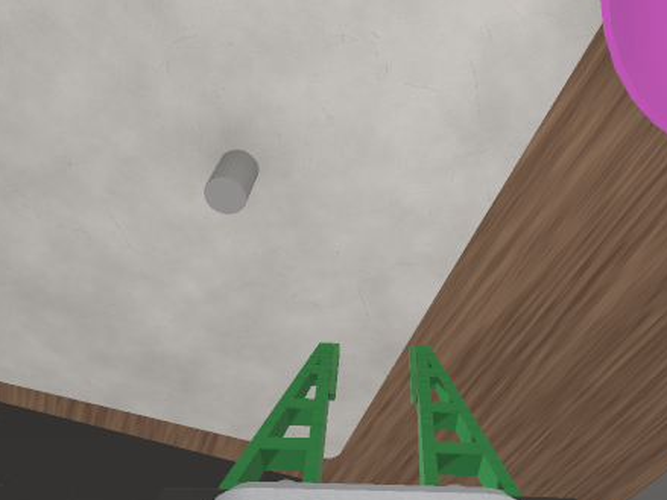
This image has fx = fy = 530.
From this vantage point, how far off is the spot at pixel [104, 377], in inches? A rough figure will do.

16 in.

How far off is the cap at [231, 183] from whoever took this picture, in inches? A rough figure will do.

10 in.

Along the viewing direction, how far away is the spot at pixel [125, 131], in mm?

291 mm.

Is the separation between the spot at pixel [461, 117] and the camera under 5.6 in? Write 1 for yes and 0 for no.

0

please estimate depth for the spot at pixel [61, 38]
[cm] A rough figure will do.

27 cm.

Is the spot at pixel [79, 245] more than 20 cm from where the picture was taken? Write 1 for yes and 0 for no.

1

